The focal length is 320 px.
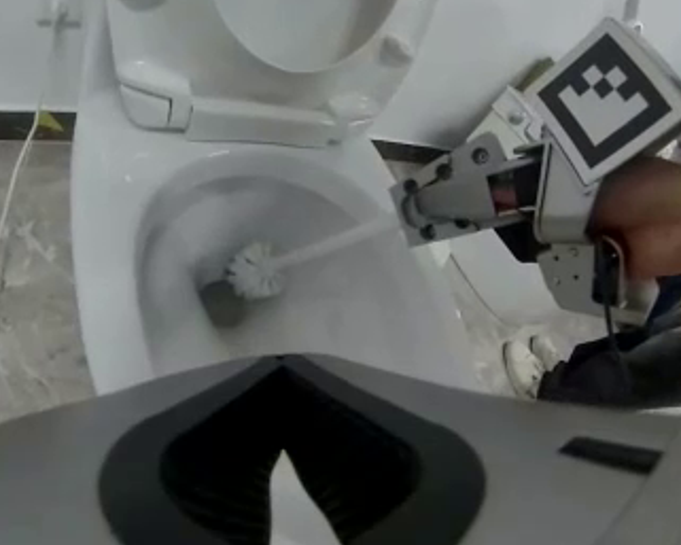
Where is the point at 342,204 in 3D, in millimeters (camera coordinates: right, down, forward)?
(4, -84, 395)

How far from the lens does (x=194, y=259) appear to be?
0.410 metres

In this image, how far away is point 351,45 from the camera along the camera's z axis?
293mm

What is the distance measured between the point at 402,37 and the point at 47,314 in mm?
698

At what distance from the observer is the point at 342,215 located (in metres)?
0.408

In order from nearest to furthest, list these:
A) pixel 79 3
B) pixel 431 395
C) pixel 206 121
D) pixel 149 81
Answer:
pixel 431 395
pixel 149 81
pixel 206 121
pixel 79 3

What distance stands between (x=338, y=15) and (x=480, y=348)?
93.6 cm

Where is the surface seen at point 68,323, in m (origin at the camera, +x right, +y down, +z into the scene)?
(-0.461, 0.115, 0.441)

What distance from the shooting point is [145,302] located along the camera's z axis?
0.203 meters

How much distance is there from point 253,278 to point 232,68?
0.304 metres

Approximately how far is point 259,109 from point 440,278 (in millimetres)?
274

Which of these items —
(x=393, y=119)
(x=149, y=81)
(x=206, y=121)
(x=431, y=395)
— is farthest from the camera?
(x=393, y=119)

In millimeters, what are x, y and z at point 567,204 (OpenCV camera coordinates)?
(124, -31, 160)

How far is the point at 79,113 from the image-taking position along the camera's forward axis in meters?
0.220

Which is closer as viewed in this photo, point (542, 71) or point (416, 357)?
point (416, 357)

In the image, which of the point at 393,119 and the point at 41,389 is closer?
the point at 41,389

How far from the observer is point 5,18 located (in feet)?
0.825

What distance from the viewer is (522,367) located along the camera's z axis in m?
0.933

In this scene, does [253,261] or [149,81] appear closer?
[149,81]

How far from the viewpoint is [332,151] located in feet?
1.267

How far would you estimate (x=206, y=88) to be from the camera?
0.254 metres

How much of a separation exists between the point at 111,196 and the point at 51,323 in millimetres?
413

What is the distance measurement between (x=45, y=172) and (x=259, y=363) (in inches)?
30.48
